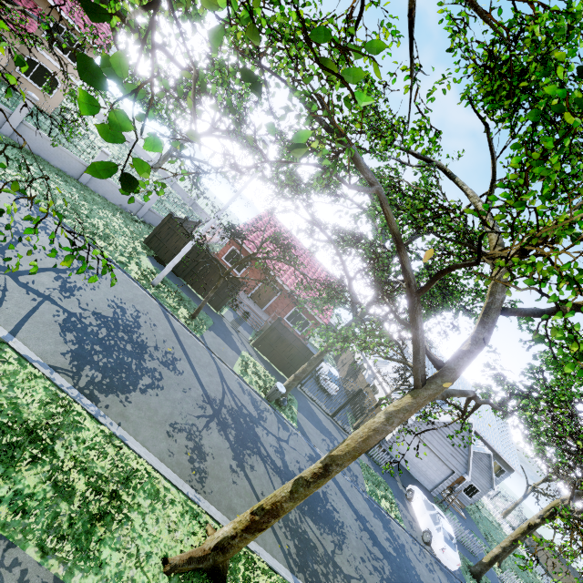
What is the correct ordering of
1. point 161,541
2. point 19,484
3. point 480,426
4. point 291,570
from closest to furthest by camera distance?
point 19,484 < point 161,541 < point 291,570 < point 480,426

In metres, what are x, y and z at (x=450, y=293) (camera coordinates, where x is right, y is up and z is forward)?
(8.06, -0.12, 14.79)

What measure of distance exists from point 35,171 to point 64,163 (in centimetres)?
292

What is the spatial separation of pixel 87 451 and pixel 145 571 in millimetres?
2675

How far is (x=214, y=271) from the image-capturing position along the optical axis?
18.0 meters

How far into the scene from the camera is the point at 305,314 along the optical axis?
24047 millimetres

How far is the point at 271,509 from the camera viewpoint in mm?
6320

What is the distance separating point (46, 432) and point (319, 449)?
12.5 m

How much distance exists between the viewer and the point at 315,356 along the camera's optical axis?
52.8 ft

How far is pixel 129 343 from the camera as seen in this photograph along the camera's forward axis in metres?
10.3

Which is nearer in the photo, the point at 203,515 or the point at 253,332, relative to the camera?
the point at 203,515

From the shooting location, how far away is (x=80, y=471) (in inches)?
240

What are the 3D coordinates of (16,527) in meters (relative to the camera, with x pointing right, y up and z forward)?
(-4.45, -3.83, 4.73)

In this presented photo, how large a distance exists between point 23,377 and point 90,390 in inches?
59.1

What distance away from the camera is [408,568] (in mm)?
13109

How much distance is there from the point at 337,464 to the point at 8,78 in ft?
25.4

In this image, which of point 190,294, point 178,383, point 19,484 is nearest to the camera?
point 19,484

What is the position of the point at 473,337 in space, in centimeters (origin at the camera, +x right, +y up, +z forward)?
(403, -102, 646)

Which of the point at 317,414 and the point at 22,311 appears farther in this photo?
the point at 317,414

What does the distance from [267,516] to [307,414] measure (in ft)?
37.3

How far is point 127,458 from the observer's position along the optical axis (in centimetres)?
715

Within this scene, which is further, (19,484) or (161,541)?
(161,541)

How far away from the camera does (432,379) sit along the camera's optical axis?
6.41m
